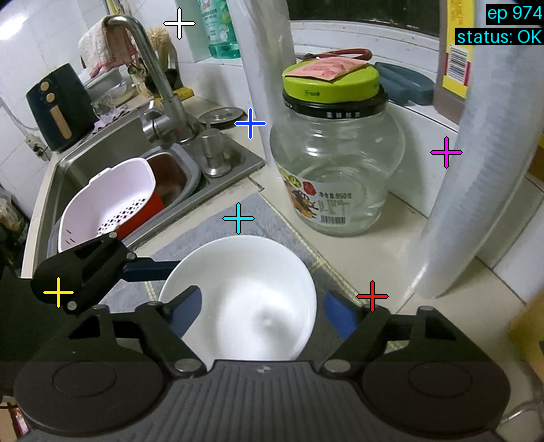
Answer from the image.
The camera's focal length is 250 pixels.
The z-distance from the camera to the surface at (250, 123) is 0.420 meters.
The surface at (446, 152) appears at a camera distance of 0.168 meters.
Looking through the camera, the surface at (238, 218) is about 0.275 meters away.
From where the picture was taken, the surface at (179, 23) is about 0.406 meters away.
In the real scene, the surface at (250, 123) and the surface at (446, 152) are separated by 0.334 meters, point to point.
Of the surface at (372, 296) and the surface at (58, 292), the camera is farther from the surface at (372, 296).
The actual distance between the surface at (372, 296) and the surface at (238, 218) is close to 0.159 meters.
